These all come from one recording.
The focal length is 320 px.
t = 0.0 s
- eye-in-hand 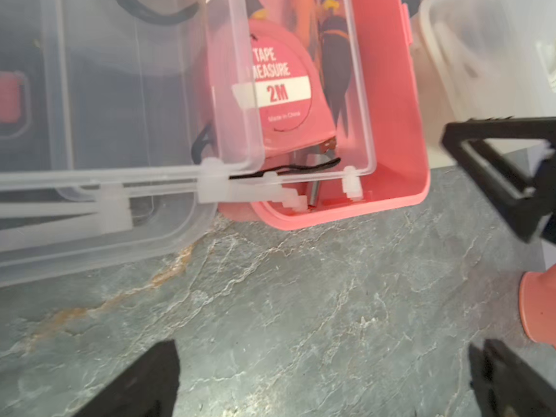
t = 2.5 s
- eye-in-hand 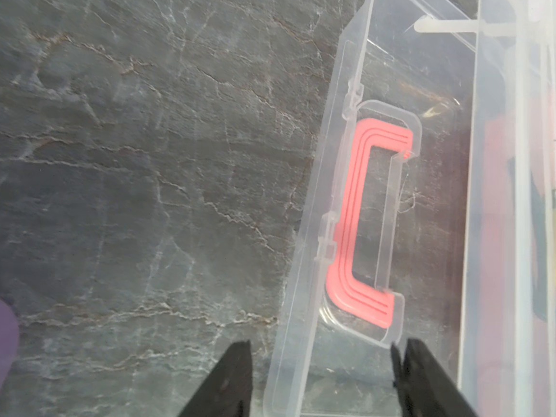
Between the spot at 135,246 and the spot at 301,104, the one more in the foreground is the spot at 135,246.
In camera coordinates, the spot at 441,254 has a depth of 24.4 cm.
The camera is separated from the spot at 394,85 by 24.5 cm.
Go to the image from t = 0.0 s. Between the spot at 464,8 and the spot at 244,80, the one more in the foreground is the spot at 244,80.
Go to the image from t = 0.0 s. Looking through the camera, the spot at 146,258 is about 20.1 cm away.
